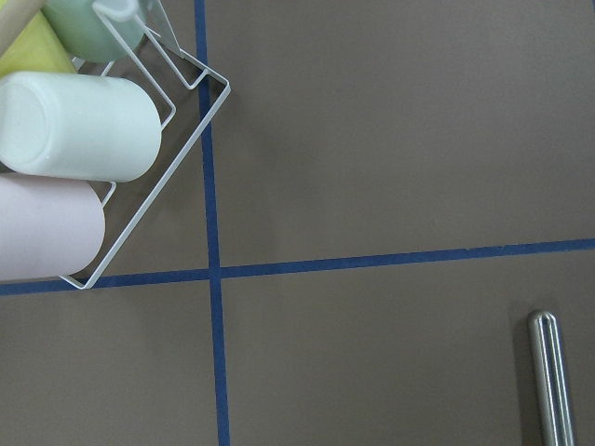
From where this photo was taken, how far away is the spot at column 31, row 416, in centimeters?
37.0 cm
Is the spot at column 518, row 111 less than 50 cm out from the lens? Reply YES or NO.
YES
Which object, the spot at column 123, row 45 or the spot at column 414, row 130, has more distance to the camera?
the spot at column 414, row 130
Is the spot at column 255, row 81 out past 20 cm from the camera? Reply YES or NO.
YES
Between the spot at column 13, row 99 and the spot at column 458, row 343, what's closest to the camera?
the spot at column 13, row 99
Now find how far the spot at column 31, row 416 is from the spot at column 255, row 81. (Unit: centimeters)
35.8 cm
